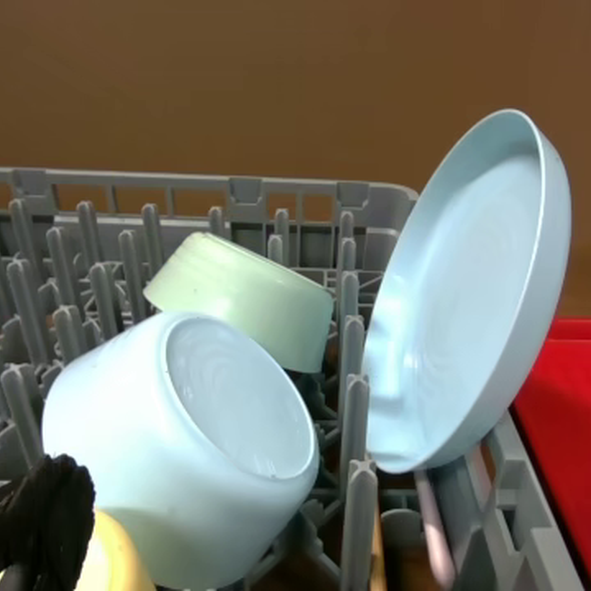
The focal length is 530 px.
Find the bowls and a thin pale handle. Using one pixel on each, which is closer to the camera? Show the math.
Bowls: pixel (186, 417), depth: about 18.3 cm
Thin pale handle: pixel (434, 529), depth: about 24.7 cm
Comparison: 18.3 < 24.7
Closer to the camera: bowls
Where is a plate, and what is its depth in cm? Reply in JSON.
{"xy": [470, 296], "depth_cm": 27.9}
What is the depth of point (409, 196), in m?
0.455
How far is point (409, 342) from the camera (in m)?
0.329
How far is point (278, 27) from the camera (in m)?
0.517
